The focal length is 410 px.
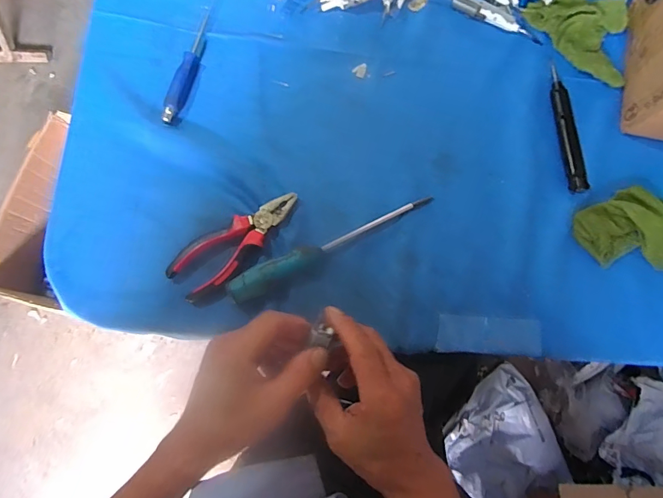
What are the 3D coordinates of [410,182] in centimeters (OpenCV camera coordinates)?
(9.2, -7.8, 48.1)

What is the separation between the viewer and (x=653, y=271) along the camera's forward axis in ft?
1.547

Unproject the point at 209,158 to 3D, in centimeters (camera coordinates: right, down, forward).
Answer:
(-14.3, -10.6, 48.5)

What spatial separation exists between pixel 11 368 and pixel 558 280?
123.1cm

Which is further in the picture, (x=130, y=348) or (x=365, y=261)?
(x=130, y=348)

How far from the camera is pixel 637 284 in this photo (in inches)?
18.76

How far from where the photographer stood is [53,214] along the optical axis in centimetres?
46.2

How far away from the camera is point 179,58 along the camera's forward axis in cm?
50.5

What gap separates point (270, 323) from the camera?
0.337 metres

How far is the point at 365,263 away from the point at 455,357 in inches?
6.02

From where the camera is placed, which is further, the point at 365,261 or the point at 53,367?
the point at 53,367

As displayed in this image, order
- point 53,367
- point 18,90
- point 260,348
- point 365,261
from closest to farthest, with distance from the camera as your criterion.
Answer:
point 260,348 < point 365,261 < point 53,367 < point 18,90

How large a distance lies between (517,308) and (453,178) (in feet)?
0.535

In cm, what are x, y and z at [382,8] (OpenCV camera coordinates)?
(6.4, -30.6, 52.7)

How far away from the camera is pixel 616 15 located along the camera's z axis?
52.0 centimetres

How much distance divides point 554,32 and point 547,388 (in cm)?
84.5

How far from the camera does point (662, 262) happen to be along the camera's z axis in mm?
466

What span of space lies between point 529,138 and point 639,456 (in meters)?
0.821

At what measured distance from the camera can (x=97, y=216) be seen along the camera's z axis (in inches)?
18.25

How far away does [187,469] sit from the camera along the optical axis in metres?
0.312

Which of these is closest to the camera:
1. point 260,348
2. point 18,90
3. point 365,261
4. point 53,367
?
point 260,348

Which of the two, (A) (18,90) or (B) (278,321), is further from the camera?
(A) (18,90)

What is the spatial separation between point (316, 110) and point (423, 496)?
419 millimetres
